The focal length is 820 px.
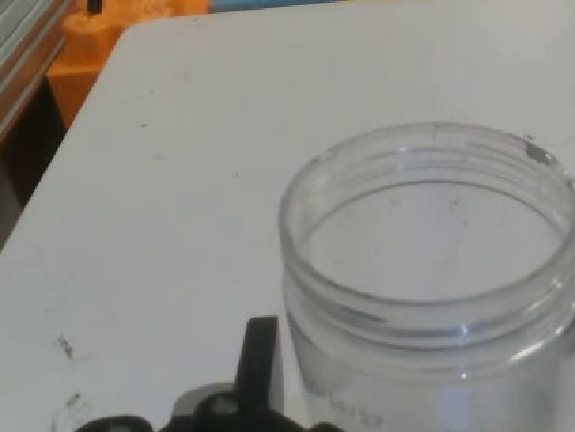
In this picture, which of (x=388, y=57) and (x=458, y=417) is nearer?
(x=458, y=417)

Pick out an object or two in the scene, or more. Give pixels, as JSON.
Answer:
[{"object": "open jar", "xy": [435, 276]}]

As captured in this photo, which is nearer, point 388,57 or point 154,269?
point 154,269

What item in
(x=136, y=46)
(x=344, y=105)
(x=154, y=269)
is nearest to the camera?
(x=154, y=269)

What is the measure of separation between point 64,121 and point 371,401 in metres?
0.721

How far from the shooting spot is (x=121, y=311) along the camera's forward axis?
0.406 metres

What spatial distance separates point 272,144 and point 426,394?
36.0 centimetres

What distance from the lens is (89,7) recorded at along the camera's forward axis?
82.4cm

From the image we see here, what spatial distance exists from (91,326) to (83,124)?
0.195 metres

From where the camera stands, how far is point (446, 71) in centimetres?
55.1

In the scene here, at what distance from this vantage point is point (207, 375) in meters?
0.366

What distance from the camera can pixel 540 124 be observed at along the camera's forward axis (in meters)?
0.488

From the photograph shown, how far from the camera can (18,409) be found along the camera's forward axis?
14.38 inches

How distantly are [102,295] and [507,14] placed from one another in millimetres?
371

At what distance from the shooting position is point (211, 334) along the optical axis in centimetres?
38.6

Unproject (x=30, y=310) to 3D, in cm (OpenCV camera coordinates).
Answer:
(-12.7, 4.7, 41.4)

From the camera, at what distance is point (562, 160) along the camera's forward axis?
0.457m

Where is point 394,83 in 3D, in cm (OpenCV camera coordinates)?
(7.2, -8.9, 54.6)
